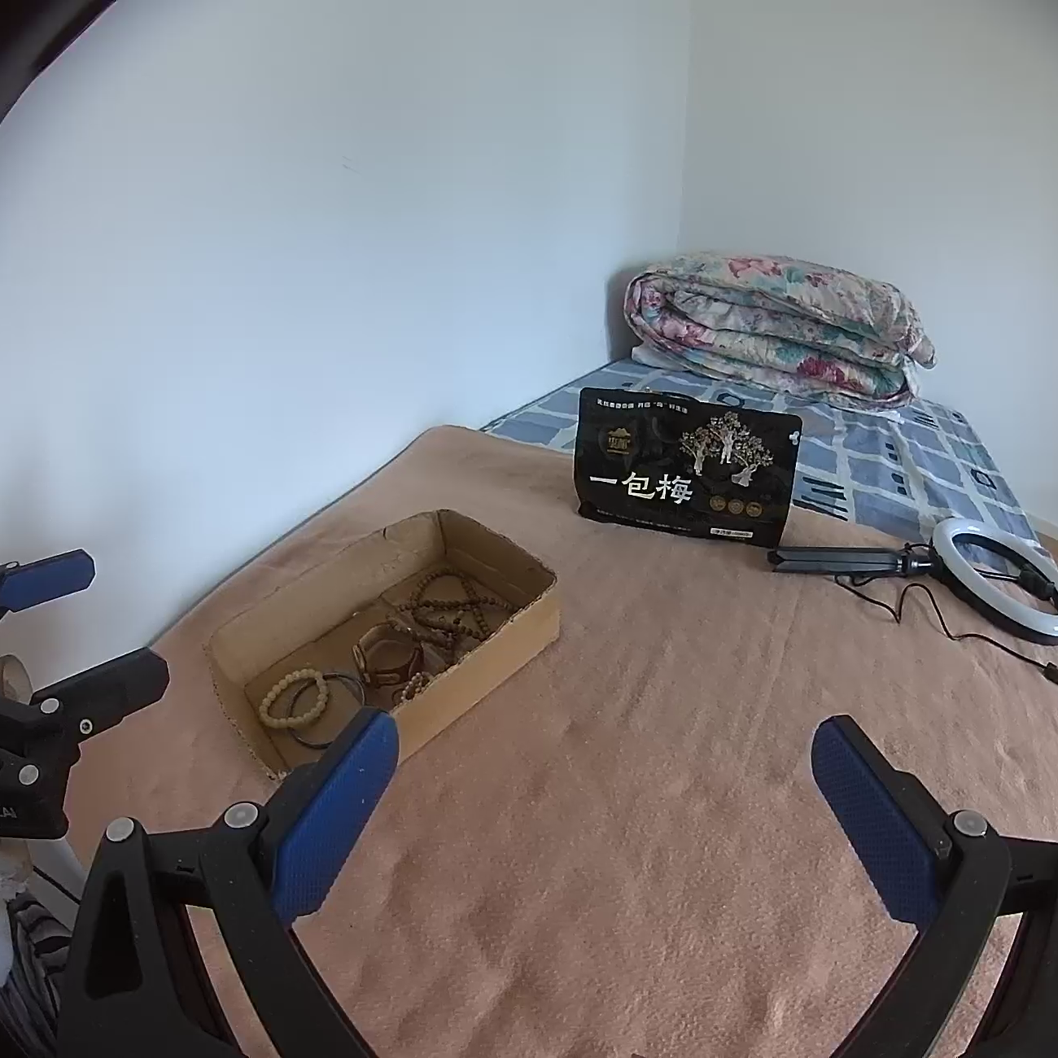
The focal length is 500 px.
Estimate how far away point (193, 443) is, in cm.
38.3
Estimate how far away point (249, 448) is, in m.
0.453
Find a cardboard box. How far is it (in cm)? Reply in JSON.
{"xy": [309, 622], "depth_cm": 38.5}
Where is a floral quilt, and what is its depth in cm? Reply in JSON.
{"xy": [802, 328], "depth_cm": 98.6}
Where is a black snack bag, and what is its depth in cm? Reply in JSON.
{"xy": [657, 461], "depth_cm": 52.3}
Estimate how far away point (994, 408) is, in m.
1.192
